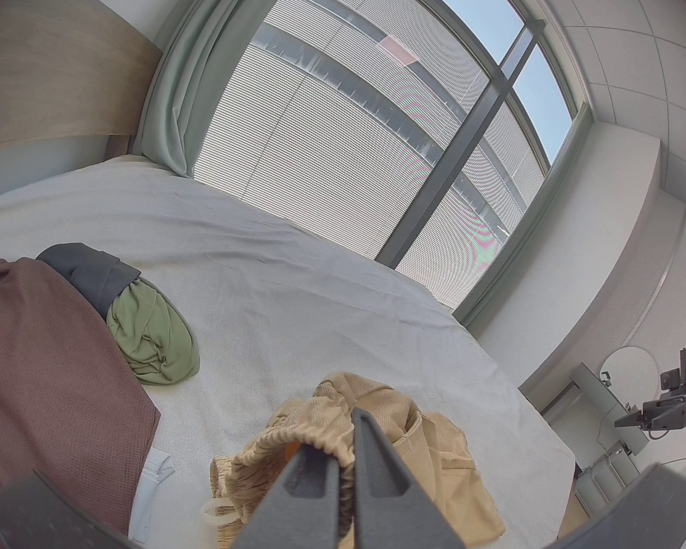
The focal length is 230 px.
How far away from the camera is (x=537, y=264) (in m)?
1.578

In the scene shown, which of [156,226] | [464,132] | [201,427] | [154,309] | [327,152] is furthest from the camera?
[464,132]

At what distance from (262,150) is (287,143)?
0.413 feet

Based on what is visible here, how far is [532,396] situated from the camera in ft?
5.073

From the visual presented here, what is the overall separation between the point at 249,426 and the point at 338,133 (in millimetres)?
1296

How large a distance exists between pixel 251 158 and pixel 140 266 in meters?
0.918

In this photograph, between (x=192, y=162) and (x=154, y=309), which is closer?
(x=154, y=309)

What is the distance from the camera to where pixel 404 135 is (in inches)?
48.65

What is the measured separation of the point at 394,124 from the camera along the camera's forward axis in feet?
3.894

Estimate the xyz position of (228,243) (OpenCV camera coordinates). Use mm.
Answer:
(-295, -84, 541)

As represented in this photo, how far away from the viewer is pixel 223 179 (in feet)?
3.309

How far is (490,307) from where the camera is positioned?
181.8cm

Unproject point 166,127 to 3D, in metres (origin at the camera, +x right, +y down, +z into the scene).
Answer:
(-0.710, -0.614, 0.678)

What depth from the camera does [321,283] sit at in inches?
25.80

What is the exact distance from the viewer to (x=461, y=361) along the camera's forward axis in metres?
0.734

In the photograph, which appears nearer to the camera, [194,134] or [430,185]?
[194,134]

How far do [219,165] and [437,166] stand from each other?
132.0cm

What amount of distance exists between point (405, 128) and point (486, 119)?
590mm

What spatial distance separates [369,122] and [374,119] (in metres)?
0.038

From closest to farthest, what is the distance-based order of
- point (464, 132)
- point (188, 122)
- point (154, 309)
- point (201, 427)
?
point (201, 427)
point (154, 309)
point (188, 122)
point (464, 132)

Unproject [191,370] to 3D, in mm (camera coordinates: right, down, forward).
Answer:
(-179, 110, 219)

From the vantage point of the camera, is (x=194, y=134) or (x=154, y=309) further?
(x=194, y=134)

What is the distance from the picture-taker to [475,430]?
39.6cm
